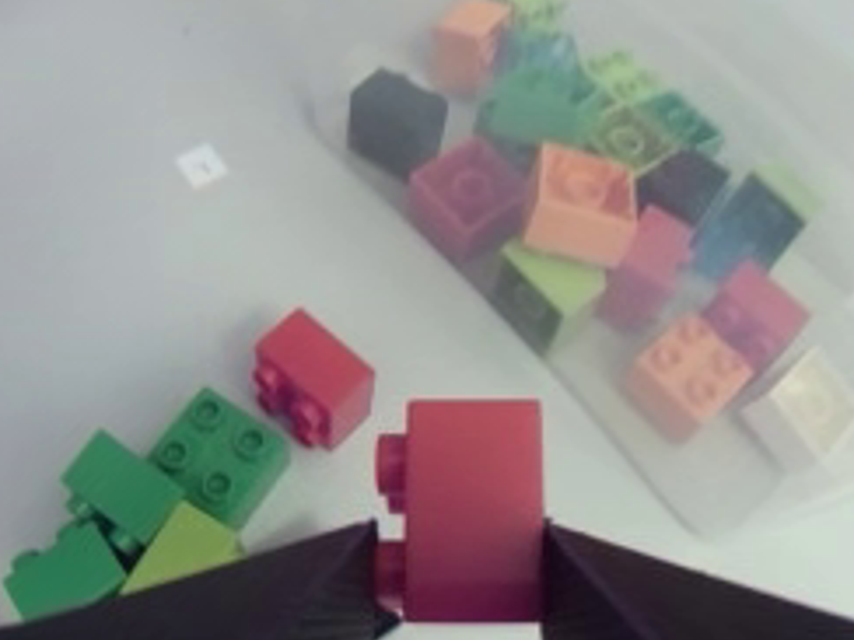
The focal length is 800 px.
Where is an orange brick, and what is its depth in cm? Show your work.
Pixel: (691, 372)
Endpoints: (651, 345), (718, 412)
Span in the image = sqrt((718 - 651)^2 + (412 - 345)^2) = 95 px
Physical span ≈ 2.5 cm
Depth = focal length * physical span / span in the image = 800 * 2.5 / 95 = 21.1 cm
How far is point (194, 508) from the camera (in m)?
0.198
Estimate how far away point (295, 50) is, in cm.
33.3
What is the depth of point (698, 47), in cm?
12.2
